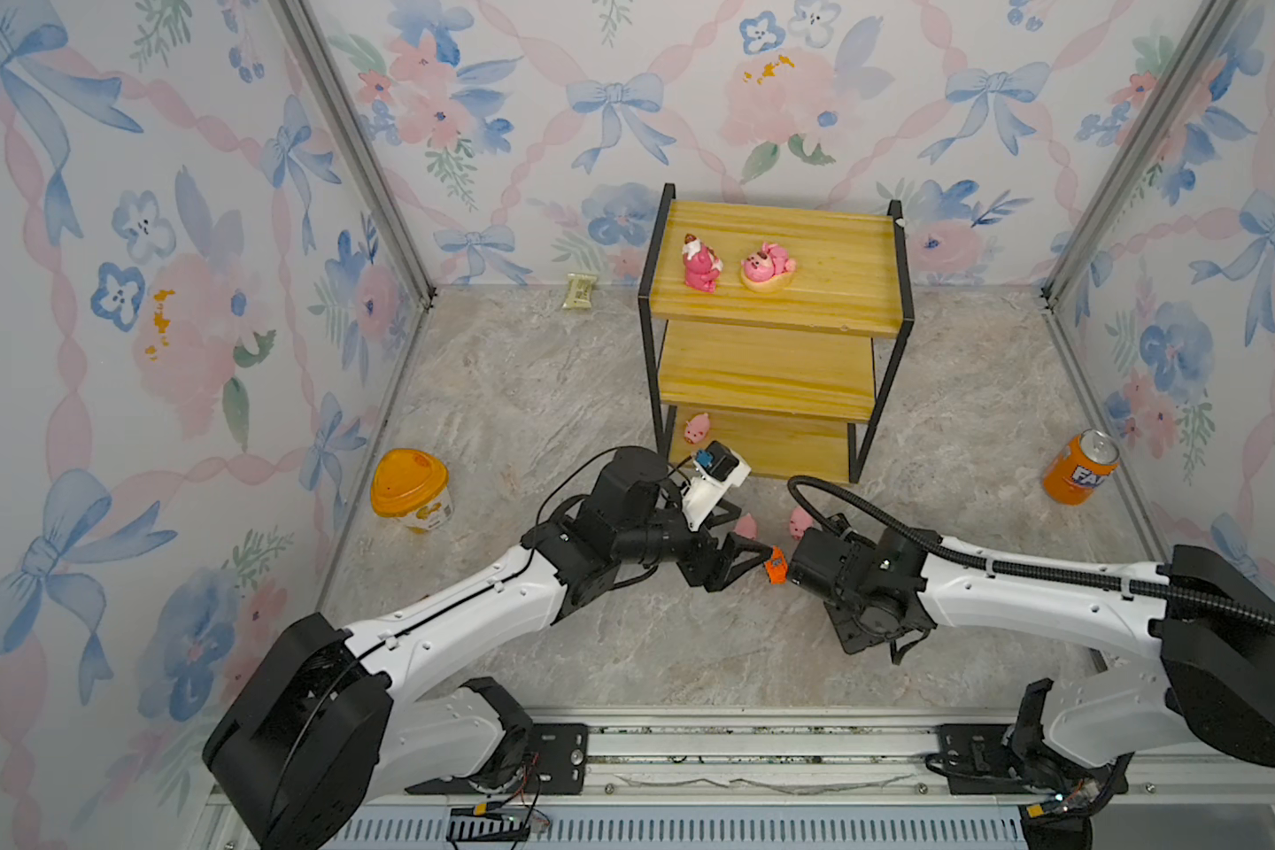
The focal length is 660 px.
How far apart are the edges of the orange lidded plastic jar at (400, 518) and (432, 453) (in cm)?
8.9
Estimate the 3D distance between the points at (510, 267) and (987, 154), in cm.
84.0
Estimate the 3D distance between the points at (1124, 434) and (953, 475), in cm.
32.4
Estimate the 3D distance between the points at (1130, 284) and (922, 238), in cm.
33.0
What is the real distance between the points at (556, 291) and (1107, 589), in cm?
97.1
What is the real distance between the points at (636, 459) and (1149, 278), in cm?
86.3
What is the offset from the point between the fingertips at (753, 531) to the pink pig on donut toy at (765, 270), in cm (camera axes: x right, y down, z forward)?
0.8, -30.2, -5.5
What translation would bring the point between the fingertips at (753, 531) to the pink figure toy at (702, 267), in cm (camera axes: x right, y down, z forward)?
-6.1, -30.4, -6.7
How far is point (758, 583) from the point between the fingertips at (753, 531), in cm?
14.5
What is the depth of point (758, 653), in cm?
83.2
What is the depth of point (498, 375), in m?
1.109
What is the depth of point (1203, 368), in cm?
90.3
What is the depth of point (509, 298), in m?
1.215
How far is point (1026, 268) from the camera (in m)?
1.228
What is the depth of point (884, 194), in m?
1.107
